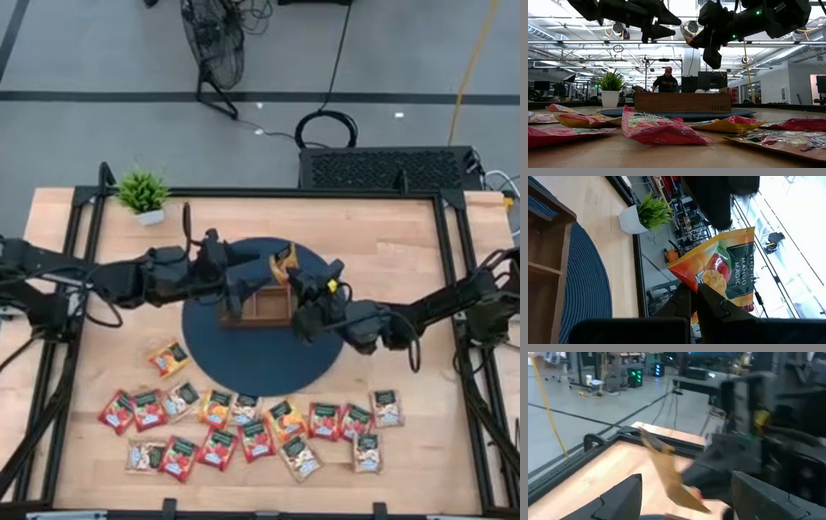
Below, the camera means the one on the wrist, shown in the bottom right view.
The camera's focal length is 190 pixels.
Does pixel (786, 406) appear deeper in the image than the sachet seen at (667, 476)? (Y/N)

Y.

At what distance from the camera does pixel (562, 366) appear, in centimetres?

Roughly 451.4 centimetres.

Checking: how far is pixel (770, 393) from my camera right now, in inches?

The depth is 6.5 inches.

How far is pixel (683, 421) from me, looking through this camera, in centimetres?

310.9 centimetres from the camera.

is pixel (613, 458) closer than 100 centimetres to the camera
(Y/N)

Y.

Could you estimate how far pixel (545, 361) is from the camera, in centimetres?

That's 460.4 centimetres.

